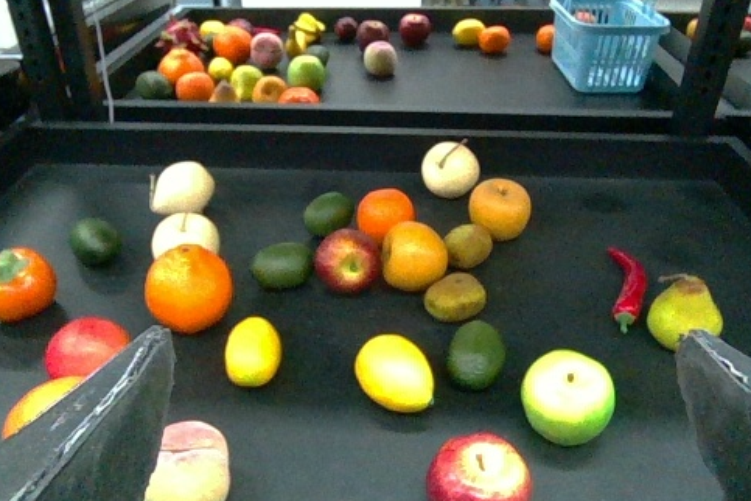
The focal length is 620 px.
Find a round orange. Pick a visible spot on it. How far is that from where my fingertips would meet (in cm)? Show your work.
Where the fingertips would meet: pixel (418, 352), depth ≈ 10.0 cm
Round orange: pixel (412, 251), depth ≈ 73.6 cm
Forward = object depth - fingertip depth = 73.6 - 10.0 = 63.6 cm
Right of the fingertips ≈ 4.3 cm
Down from the fingertips ≈ 2.3 cm
Total distance = √(forward² + right² + down²) = √(63.6² + 4.3² + 2.3²) = 63.8 cm
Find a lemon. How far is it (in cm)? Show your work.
Pixel: (392, 369)
Edges: (394, 335), (394, 411)
Span in the image = 411 - 335 = 76 px
Actual span ≈ 7.5 cm
Distance from the camera = focal length × actual span / span in the image = 620 × 7.5 / 76 = 61.2 cm
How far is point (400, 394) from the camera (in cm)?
59.0
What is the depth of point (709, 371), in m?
0.092
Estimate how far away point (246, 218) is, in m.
0.912
